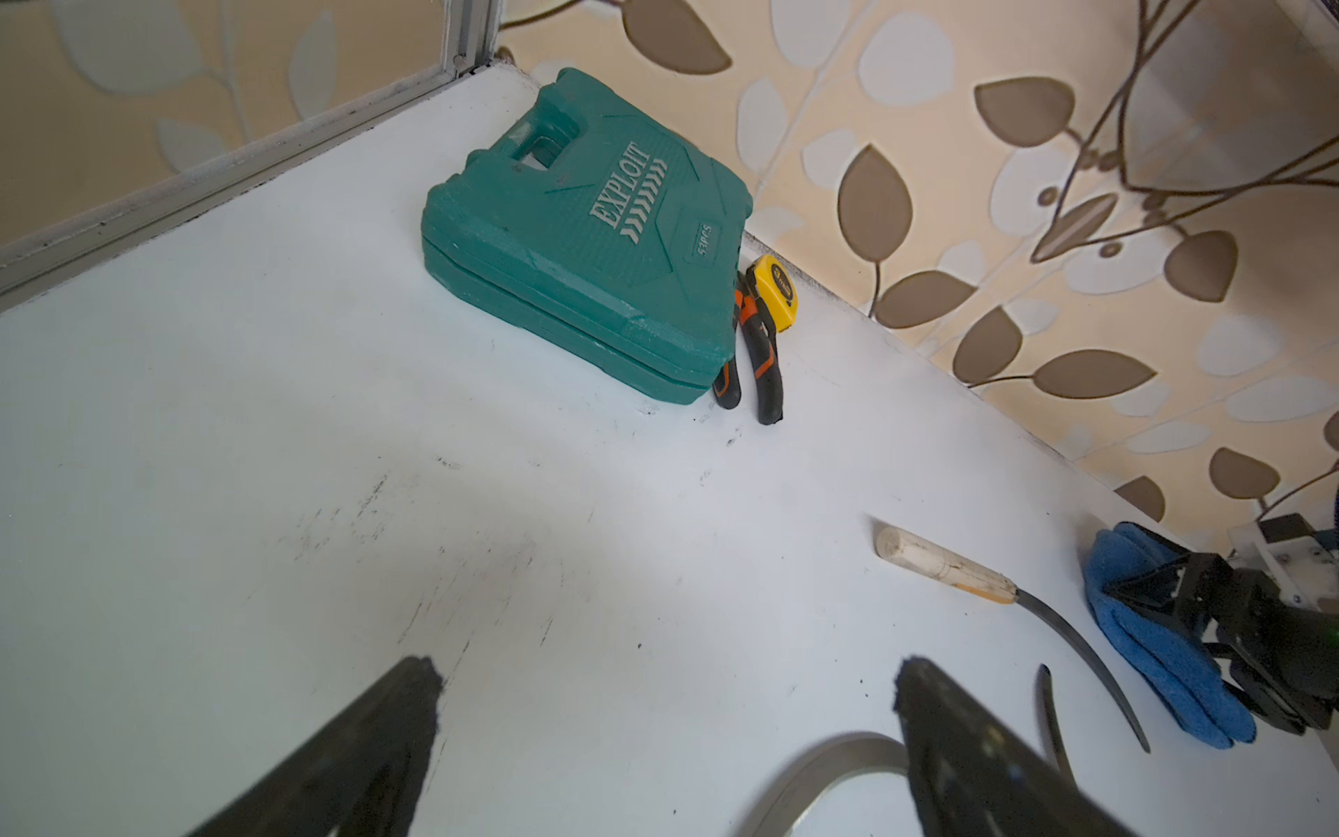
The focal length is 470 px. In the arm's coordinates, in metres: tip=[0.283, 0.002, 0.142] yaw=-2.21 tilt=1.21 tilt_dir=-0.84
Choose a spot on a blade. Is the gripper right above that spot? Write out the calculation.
Blade: pixel (1029, 600)
Going straight down, the gripper lands at: (510, 752)
Offset right in the image ≈ 0.409 m
Offset up in the image ≈ 0.118 m
Image right, in the arm's axes = (cos(yaw), sin(yaw)) = (cos(-2.21), sin(-2.21)) = (-0.597, -0.803)
Image up, in the arm's axes = (-sin(yaw), cos(yaw)) = (0.803, -0.597)
Move = offset right × image right + offset up × image up = 0.409 × (-0.597, -0.803) + 0.118 × (0.803, -0.597) = (-0.149, -0.399) m
New position = tip + move = (0.283, 0.002) + (-0.149, -0.399) = (0.134, -0.397) m
Distance to move = √((-0.149)² + (-0.399)²) = 0.426 m
Lined up (within 0.02 m)? 0.426 ≥ 0.02, so no
